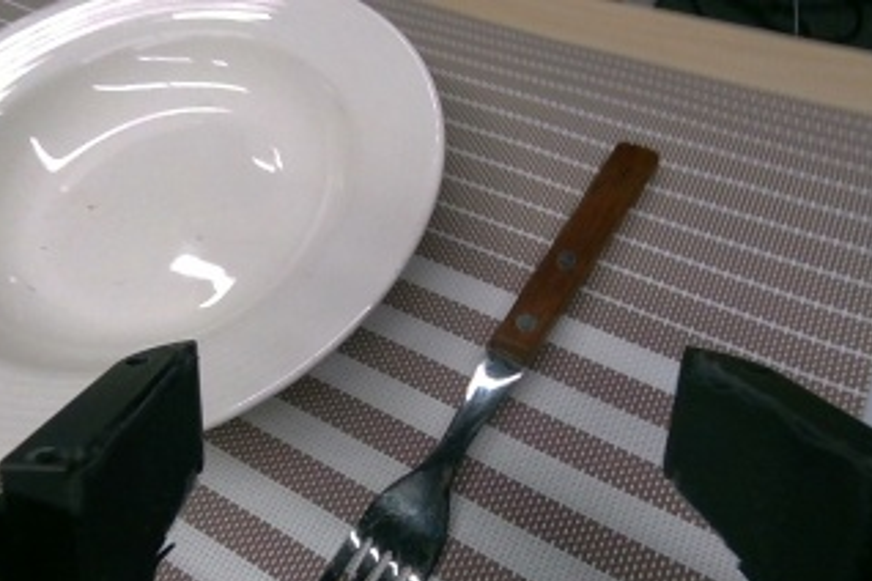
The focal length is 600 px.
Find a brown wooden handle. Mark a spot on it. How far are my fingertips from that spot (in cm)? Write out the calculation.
Where the fingertips would meet: at (421, 363), depth ≈ 11.2 cm
Brown wooden handle: at (563, 269), depth ≈ 18.7 cm
Ahead = object depth − fingertip depth = 18.7 − 11.2 = 7.5 cm
Right of the fingertips ≈ 5.1 cm
Down from the fingertips ≈ -2.5 cm
Straight-line distance = √(ahead² + right² + down²) = √(7.5² + 5.1² + (-2.5)²) = 9.4 cm
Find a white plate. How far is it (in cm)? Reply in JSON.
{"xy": [146, 182], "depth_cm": 23.2}
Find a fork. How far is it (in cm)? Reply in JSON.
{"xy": [393, 544], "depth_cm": 16.2}
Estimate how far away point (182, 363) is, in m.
0.090
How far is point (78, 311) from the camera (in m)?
0.205
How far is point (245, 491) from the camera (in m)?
0.175
